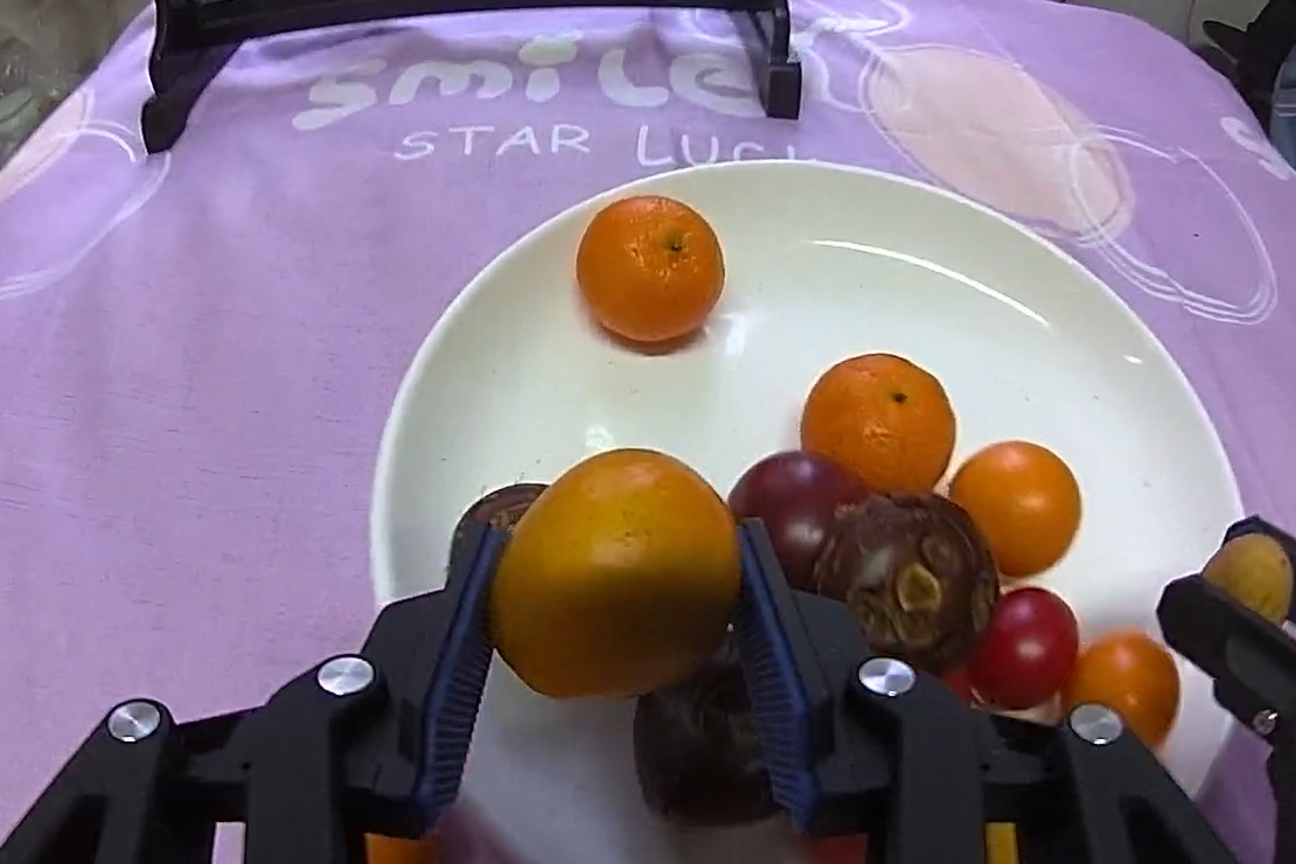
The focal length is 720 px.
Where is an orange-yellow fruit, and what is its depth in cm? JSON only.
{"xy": [620, 573], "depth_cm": 9.6}
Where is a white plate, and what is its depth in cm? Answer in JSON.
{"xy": [841, 263], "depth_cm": 24.7}
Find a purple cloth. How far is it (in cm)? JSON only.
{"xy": [95, 479], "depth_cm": 19.4}
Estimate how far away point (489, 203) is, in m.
0.277
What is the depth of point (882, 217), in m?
0.247
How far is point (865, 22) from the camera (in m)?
0.395
